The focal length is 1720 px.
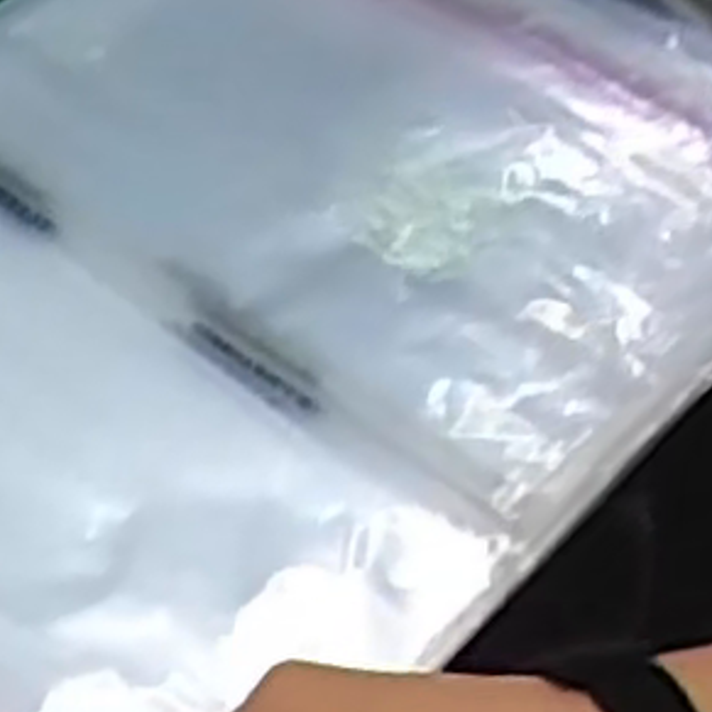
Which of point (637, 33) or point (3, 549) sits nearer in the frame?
point (3, 549)

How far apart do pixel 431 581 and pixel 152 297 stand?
0.137 m

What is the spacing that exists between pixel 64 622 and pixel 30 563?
2.3 cm

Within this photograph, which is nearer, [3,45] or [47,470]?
[47,470]

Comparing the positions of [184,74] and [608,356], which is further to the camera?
[184,74]

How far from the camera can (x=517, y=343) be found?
1.814 feet

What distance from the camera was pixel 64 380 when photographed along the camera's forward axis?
0.565 metres

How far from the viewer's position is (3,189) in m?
0.616

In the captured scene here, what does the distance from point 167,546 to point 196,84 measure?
0.195 metres

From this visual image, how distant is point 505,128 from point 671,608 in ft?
2.527

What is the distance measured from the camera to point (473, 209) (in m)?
0.590

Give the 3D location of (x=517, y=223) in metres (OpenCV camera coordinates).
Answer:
(0.054, -0.045, 0.586)

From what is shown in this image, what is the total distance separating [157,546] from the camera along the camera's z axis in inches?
20.86

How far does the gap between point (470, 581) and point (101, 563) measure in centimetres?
11.3

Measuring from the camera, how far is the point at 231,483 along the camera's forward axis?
1.773 ft

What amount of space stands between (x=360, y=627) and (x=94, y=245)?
0.169 meters

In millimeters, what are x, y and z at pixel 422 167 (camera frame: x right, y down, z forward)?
(23, -65, 601)

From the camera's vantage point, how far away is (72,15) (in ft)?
2.168

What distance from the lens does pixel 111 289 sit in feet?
1.911

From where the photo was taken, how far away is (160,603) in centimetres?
51.7

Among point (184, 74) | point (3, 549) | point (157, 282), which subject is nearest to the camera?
point (3, 549)

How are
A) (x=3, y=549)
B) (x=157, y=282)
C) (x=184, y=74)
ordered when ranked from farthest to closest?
(x=184, y=74) > (x=157, y=282) > (x=3, y=549)

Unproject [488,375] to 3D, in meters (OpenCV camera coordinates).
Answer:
(0.041, 0.006, 0.546)
